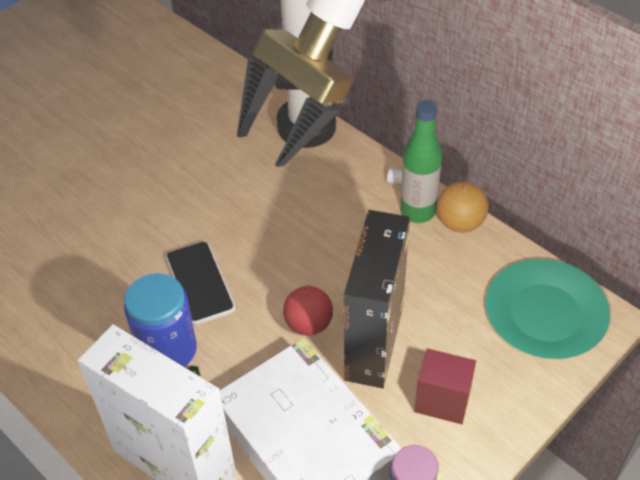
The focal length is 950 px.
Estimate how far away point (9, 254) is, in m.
1.54
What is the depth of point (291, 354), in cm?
133.5
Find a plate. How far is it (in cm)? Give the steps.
Location: (547, 309)
Edges: (487, 289), (607, 329)
Size in the image = sqrt((607 - 487)^2 + (329 - 289)^2) = 126 px
True size: about 18.4 cm
Depth = focal length * true size / size in the image = 950 * 18.4 / 126 = 138.7 cm
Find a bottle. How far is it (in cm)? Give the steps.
Location: (421, 167)
Edges: (403, 160), (440, 162)
Size in the image = sqrt((440 - 403)^2 + (162 - 160)^2) = 37 px
True size: about 5.7 cm
Depth = focal length * true size / size in the image = 950 * 5.7 / 37 = 146.4 cm
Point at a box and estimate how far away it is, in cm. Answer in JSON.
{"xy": [375, 298], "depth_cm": 120.6}
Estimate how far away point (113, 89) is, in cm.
179.5
